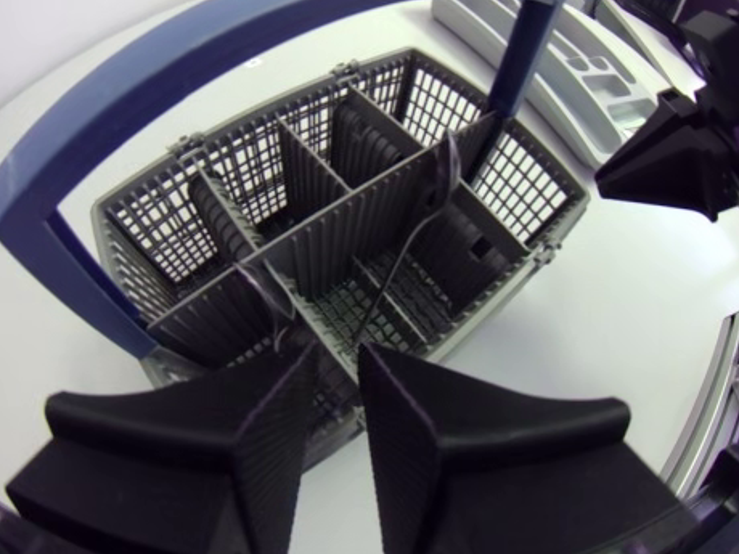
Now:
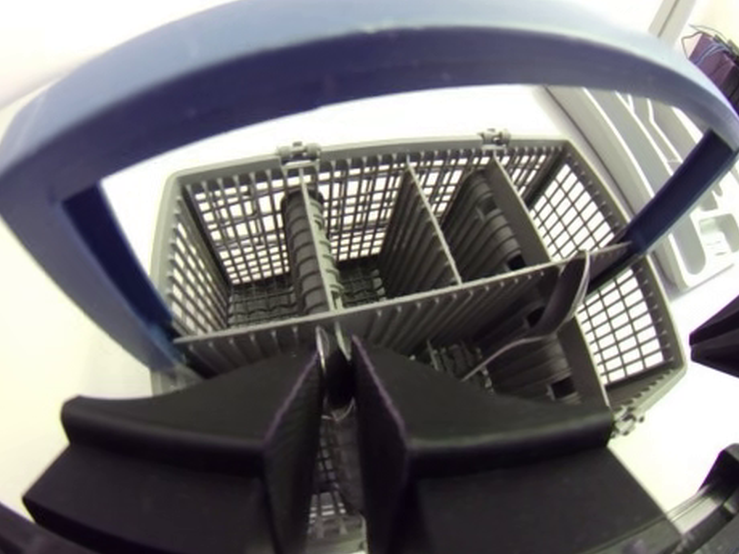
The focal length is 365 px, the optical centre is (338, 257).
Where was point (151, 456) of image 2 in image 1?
on the gripper
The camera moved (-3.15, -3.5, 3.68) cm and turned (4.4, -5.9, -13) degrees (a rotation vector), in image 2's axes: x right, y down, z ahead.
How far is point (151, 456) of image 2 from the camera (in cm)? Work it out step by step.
Same point in image 1: it moves with the camera, so can't triangulate
Estimated depth ≈ 3.6 cm
